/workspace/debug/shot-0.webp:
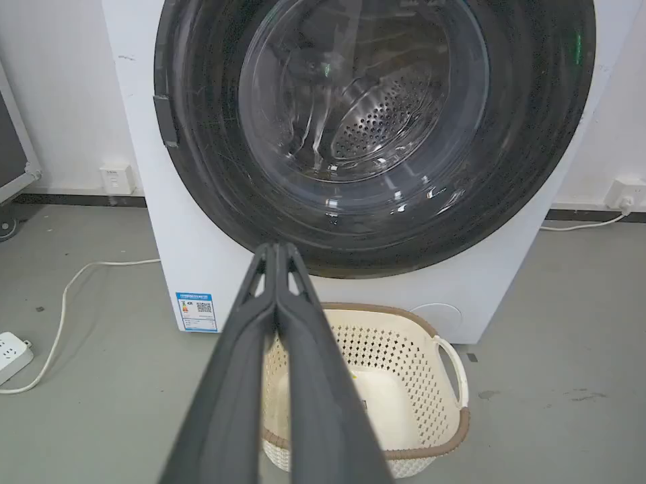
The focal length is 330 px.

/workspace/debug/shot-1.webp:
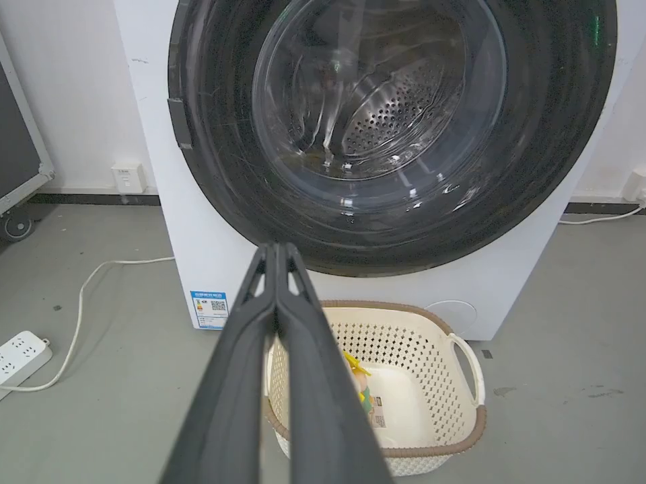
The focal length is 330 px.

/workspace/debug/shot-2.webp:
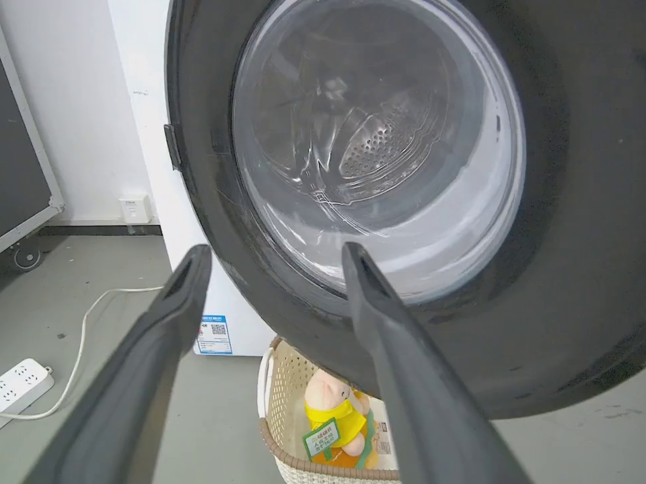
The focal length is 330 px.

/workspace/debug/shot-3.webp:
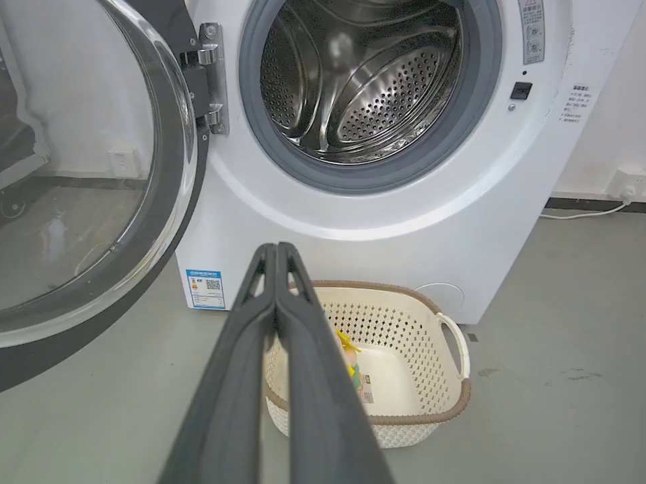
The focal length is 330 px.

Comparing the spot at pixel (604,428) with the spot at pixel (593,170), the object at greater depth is the spot at pixel (593,170).
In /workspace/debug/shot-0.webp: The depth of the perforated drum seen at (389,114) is 46.4 centimetres.
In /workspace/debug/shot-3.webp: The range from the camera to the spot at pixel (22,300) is 25.3 centimetres.
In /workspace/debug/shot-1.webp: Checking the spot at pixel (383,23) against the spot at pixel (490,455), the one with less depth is the spot at pixel (383,23).
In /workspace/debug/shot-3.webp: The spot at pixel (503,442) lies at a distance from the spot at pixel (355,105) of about 74.2 centimetres.
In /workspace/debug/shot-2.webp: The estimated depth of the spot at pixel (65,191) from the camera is 106.7 centimetres.
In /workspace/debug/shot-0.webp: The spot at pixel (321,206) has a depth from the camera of 51.1 centimetres.
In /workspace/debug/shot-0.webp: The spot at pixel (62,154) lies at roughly 98.8 centimetres from the camera.
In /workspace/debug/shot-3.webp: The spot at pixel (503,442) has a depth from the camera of 56.8 centimetres.
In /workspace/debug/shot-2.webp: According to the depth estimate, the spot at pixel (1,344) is 71.6 centimetres from the camera.
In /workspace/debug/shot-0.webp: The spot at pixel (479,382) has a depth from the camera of 67.0 centimetres.
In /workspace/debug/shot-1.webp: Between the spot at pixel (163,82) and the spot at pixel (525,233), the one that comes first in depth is the spot at pixel (163,82).
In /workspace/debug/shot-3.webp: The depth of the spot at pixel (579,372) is 68.8 centimetres.
